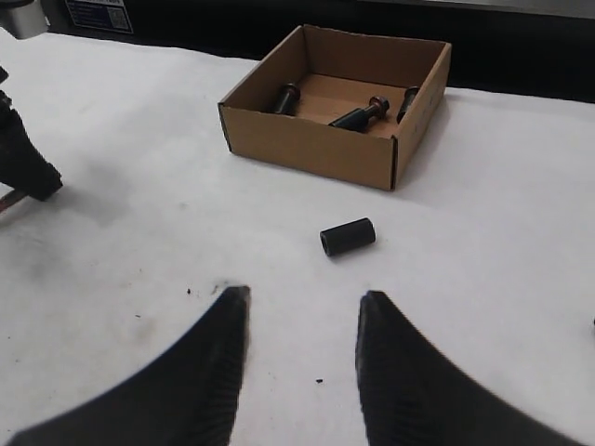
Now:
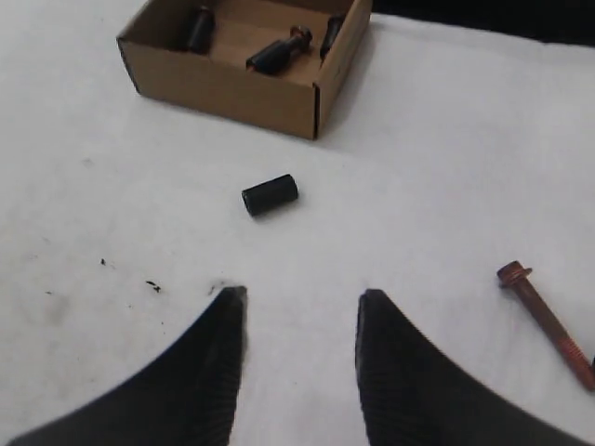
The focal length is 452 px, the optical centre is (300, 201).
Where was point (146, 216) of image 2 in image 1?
[230, 253]
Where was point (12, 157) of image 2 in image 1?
[120, 201]
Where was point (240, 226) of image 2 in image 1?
[317, 265]
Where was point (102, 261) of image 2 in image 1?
[188, 290]
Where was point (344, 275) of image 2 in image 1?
[422, 317]
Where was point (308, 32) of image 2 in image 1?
[385, 101]
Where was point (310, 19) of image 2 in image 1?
[387, 92]
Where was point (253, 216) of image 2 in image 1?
[330, 256]
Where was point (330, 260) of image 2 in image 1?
[407, 302]
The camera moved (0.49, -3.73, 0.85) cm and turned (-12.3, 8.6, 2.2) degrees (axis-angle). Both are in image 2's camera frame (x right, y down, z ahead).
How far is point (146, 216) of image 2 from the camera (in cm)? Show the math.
Same point in image 1: (230, 253)
Lens distortion: small
Without the rotation = (230, 253) rotated by (12.3, -8.6, -2.2) degrees = (159, 160)
Parallax in y = 160 - 216 = -56 px
Pixels from centre = 160 - 201 = -41 px
Depth = (focal length × move down - pixels from centre × move ahead) / parallax = (452 × (-3.73) - (-41) × 0.85) / (-56) = (-1685.96 - (-34.85)) / (-56) = -1651.11 / (-56) = 29.5 cm
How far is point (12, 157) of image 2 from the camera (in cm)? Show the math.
Same point in image 1: (120, 201)
Lens distortion: small
Without the rotation = (120, 201) rotated by (12.3, -8.6, -2.2) degrees = (28, 108)
Parallax in y = 108 - 157 = -49 px
Pixels from centre = 108 - 201 = -93 px
Depth = (focal length × move down - pixels from centre × move ahead) / parallax = (452 × (-3.73) - (-93) × 0.85) / (-49) = (-1685.96 - (-79.05)) / (-49) = -1606.91 / (-49) = 32.8 cm
